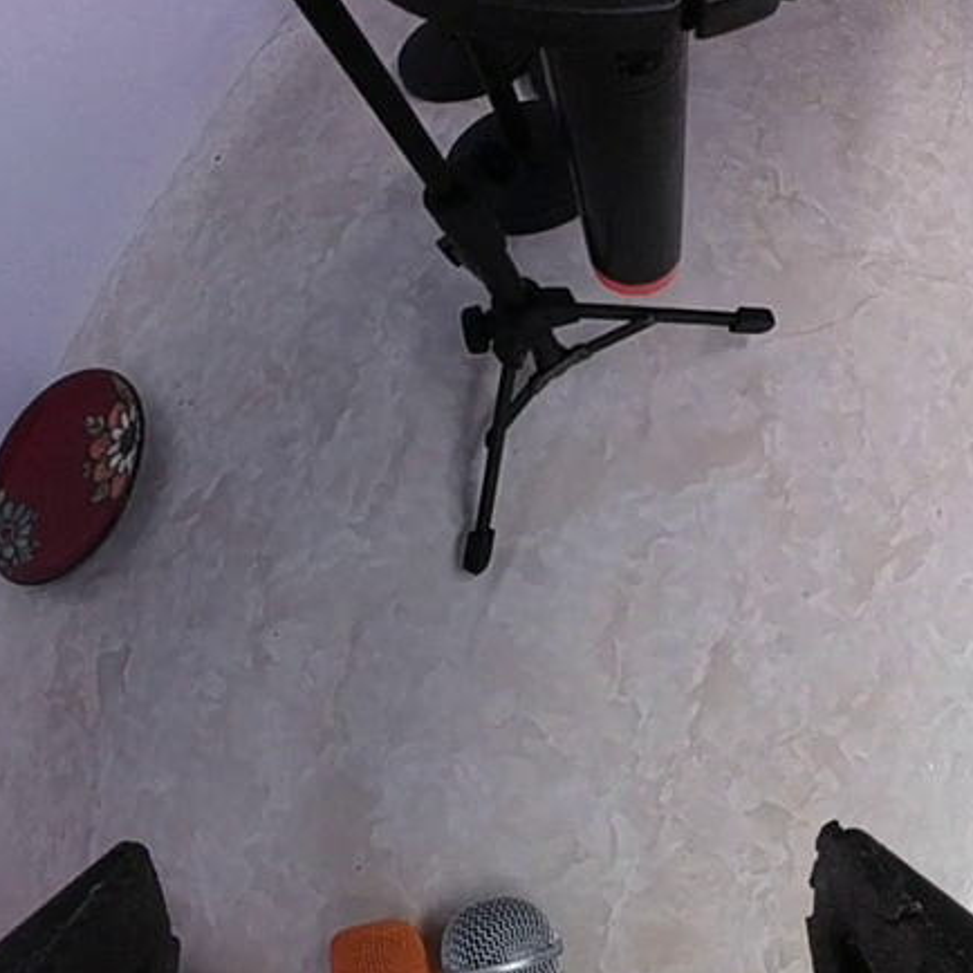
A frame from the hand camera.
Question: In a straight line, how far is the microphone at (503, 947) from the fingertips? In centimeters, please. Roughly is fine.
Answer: 22

